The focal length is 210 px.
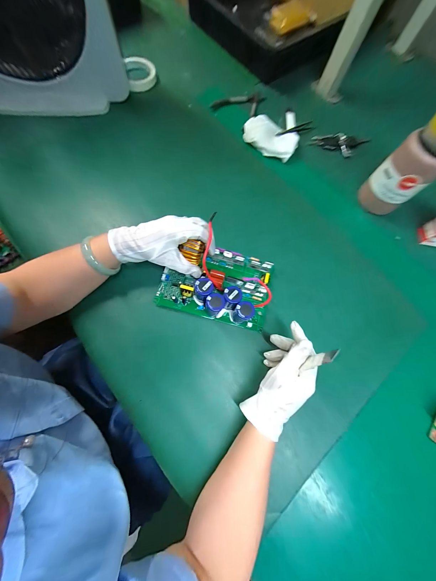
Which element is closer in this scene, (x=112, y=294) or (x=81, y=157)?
(x=112, y=294)

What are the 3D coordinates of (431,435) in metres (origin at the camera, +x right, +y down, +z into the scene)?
(0.354, 0.241, 0.348)

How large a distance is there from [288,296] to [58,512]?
0.402 m

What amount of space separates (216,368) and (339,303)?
269mm

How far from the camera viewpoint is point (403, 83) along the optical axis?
685 millimetres

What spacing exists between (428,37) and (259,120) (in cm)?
64.4

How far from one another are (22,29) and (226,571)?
857 mm

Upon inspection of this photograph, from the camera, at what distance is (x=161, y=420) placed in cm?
33.2

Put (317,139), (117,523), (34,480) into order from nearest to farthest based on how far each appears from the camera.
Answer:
(34,480), (117,523), (317,139)

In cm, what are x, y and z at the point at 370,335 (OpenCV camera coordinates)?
(28.4, 8.4, 39.0)

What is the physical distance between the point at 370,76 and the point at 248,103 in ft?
1.423

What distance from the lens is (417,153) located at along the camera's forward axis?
1.209 feet

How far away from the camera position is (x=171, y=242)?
32.5 centimetres

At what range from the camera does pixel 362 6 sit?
0.425 meters

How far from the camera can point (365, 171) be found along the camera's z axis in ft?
1.696

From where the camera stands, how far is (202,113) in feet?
1.699

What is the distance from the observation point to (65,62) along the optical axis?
40.8 centimetres

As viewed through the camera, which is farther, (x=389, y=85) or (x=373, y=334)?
(x=389, y=85)

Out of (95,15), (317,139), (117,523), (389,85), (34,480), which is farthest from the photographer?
(389,85)

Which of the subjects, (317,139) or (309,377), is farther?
(317,139)

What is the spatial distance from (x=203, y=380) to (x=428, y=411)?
0.397 meters

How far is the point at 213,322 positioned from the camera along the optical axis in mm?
371

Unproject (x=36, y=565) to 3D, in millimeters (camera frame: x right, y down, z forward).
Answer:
(-145, 220, 168)
